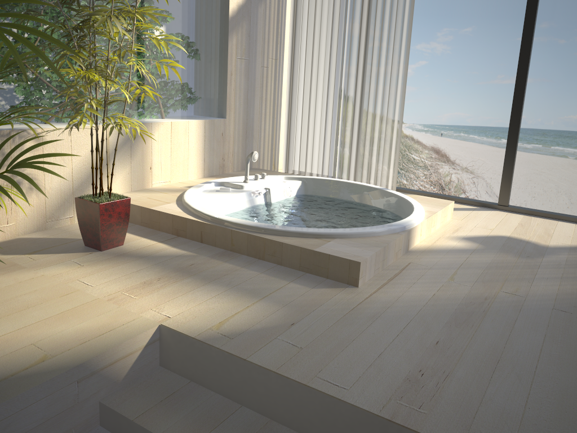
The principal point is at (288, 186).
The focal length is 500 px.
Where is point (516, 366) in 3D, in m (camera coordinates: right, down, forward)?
(0.79, 0.62, 1.72)

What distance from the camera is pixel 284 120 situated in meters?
4.90

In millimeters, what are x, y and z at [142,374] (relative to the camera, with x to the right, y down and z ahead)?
(-538, 692, 1841)

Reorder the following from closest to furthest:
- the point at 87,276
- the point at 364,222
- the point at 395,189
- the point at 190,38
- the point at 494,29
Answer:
the point at 87,276 < the point at 364,222 < the point at 190,38 < the point at 395,189 < the point at 494,29

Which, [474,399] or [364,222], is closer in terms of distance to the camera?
[474,399]

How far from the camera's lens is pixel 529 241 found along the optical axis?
126 inches

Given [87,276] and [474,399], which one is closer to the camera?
[474,399]

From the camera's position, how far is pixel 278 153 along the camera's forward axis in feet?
16.1

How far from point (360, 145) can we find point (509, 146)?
123 cm

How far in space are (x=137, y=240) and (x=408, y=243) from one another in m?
1.54

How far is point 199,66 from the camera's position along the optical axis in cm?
385

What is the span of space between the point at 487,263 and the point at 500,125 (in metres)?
11.6

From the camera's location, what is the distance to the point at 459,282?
2.44m

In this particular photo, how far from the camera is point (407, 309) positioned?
6.95ft

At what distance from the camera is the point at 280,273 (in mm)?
2442

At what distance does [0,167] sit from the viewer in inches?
55.7

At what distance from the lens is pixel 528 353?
1814mm

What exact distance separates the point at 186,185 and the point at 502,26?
11.8 m

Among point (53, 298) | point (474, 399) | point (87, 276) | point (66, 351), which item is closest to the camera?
point (474, 399)

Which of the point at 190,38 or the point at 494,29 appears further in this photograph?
the point at 494,29

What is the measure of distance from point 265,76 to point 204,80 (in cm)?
77

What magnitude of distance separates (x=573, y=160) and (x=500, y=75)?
2849 mm

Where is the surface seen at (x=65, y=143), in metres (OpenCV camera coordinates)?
(-1.32, -0.25, 2.94)
